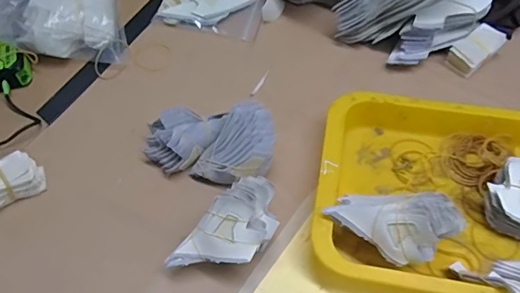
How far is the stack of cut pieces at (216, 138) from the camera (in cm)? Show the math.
Edge pixels: (143, 151), (274, 141)
Actual size ≈ 13.4 cm
Size in pixels = √((274 - 143)² + (151 - 141)²) = 131 px
Focal length ≈ 460 px
Depth = focal length × actual size / size in pixels = 460 × 13.4 / 131 = 47.1 cm
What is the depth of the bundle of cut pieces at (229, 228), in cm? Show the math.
Edge pixels: (258, 176), (185, 266)
Actual size ≈ 10.2 cm
Size in pixels = √((258 - 185)² + (266 - 176)²) = 116 px
Depth = focal length × actual size / size in pixels = 460 × 10.2 / 116 = 40.4 cm
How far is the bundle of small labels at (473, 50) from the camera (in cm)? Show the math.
Edge pixels: (452, 69), (497, 30)
Actual size ≈ 6.8 cm
Size in pixels = √((497 - 452)² + (69 - 30)²) = 60 px
Depth = focal length × actual size / size in pixels = 460 × 6.8 / 60 = 52.1 cm
